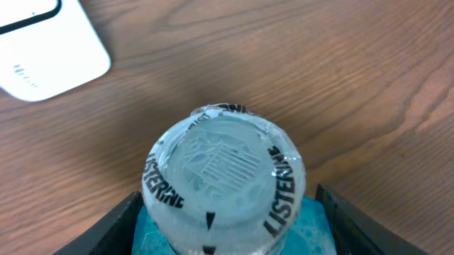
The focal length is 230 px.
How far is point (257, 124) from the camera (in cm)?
8.1
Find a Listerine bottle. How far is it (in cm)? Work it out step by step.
Position in the image: (226, 176)
Edges: (142, 179), (304, 179)
Apparent span = 304 - 142 = 162 px
Actual span ≈ 5.2 cm
Depth = focal length × actual span / apparent span = 230 × 5.2 / 162 = 7.4 cm
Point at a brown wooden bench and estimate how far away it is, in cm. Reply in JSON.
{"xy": [355, 71], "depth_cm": 26.7}
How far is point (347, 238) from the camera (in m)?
0.06
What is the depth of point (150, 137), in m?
0.22
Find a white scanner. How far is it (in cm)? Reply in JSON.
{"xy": [39, 46], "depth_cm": 18.3}
